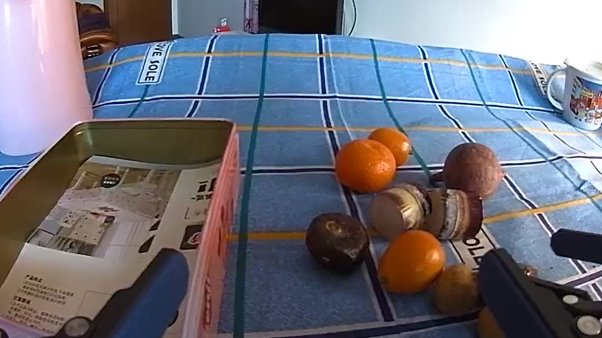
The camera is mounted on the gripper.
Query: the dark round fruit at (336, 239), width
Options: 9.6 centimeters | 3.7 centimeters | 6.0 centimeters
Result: 3.7 centimeters
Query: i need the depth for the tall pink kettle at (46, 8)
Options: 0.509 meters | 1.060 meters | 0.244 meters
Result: 0.244 meters
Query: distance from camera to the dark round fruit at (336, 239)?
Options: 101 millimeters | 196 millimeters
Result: 196 millimeters
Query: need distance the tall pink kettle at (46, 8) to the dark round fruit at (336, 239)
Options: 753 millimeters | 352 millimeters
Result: 352 millimeters
